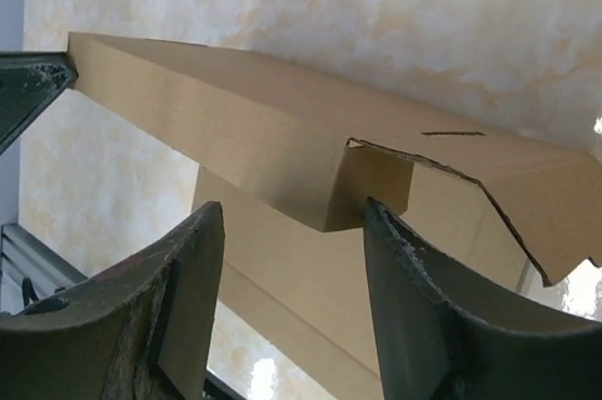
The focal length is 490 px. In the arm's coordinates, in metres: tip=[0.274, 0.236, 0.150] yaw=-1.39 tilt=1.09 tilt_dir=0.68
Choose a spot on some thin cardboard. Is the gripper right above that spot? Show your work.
Thin cardboard: at (311, 140)
Where the gripper would land: (295, 210)
Gap right in the picture ≈ 0.006 m
Gap up in the picture ≈ 0.021 m
Picture right, in the arm's axes = (cos(yaw), sin(yaw)) = (cos(-1.39), sin(-1.39)) = (0.180, -0.984)
Picture up, in the arm's axes = (-sin(yaw), cos(yaw)) = (0.984, 0.180)
Move = gap right × picture right + gap up × picture up = 0.006 × (0.180, -0.984) + 0.021 × (0.984, 0.180) = (0.022, -0.002) m
New position = tip + move = (0.274, 0.236) + (0.022, -0.002) = (0.296, 0.234) m
Distance to move = √(0.022² + (-0.002)²) = 0.022 m
Lined up (within 0.02 m)? 0.022 ≥ 0.02, so no
